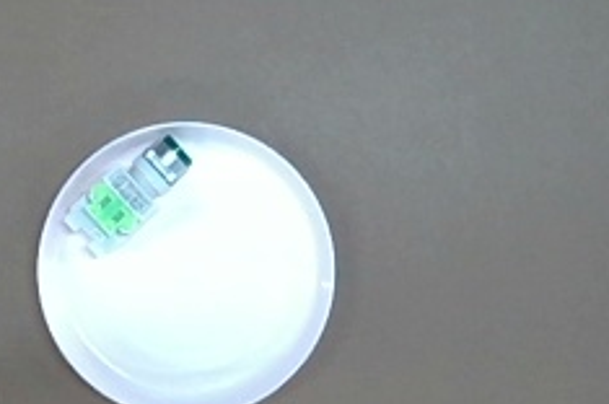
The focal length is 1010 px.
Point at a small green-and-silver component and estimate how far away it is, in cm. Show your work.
Position in the image: (120, 200)
Endpoints: (86, 237), (180, 143)
Span in the image = sqrt((180 - 86)^2 + (237 - 143)^2) = 133 px
Physical span: about 8.0 cm
Distance from the camera = focal length * physical span / span in the image = 1010 * 8.0 / 133 = 60.8 cm
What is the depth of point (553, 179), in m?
0.638
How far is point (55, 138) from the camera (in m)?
0.627
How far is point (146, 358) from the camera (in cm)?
64.4
